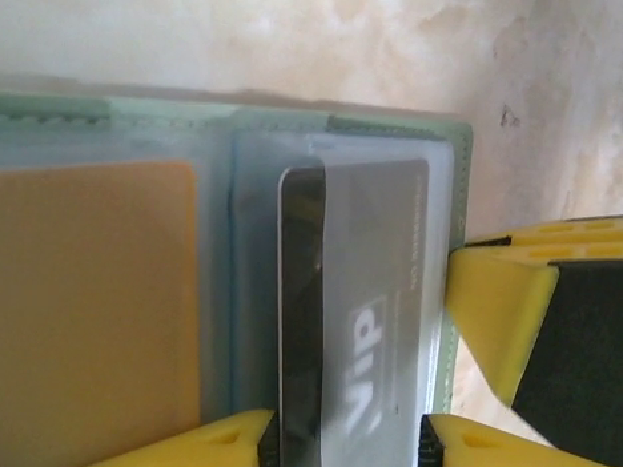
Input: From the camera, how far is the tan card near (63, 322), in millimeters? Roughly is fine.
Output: 65 millimeters.
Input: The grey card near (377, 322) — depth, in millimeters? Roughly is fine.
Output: 111 millimeters.
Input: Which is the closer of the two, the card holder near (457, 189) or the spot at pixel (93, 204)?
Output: The spot at pixel (93, 204).
